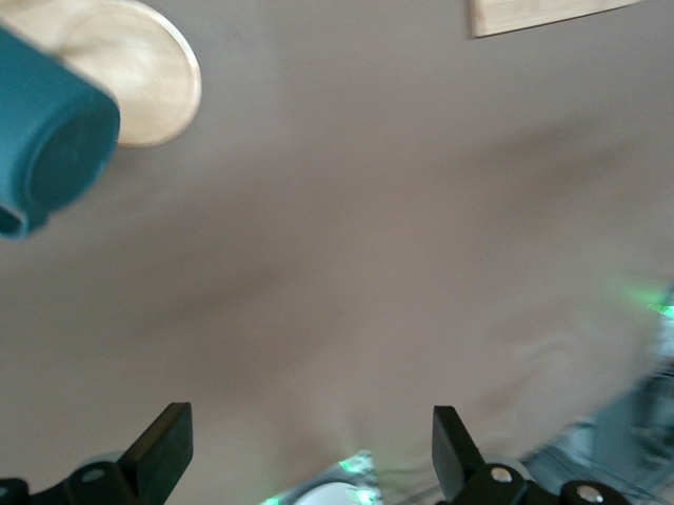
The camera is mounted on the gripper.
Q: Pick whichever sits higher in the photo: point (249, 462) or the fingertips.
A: The fingertips.
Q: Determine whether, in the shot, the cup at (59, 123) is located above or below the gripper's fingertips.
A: Above.
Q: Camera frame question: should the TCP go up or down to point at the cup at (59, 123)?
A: Up.
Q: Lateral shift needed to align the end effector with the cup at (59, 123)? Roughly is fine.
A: 12 centimetres to the left.
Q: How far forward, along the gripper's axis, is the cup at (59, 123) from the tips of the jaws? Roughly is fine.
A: Roughly 4 centimetres.
